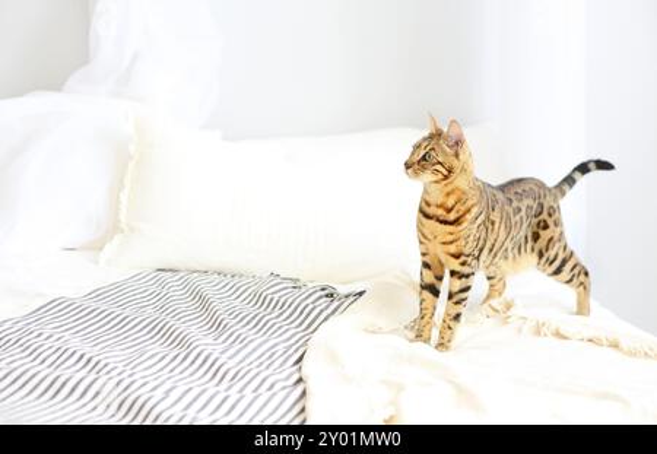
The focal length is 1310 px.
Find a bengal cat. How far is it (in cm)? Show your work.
Location: (483, 228)
Edges: (405, 164), (586, 313)
Size in the image = √((586 − 405)² + (313 − 164)²) = 234 px
Physical size ≈ 36.0 cm
Distance = focal length × physical size / size in the image = 1310 × 36.0 / 234 = 201.5 cm
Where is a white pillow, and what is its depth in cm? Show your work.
Location: (267, 203)
Edges: (121, 203), (416, 203)
Size in the image = 416 − 121 = 295 px
Physical size ≈ 55.0 cm
Distance = focal length × physical size / size in the image = 1310 × 55.0 / 295 = 244.2 cm
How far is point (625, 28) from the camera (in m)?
2.720
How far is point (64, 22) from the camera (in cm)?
292.6
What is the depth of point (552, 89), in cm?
263.9
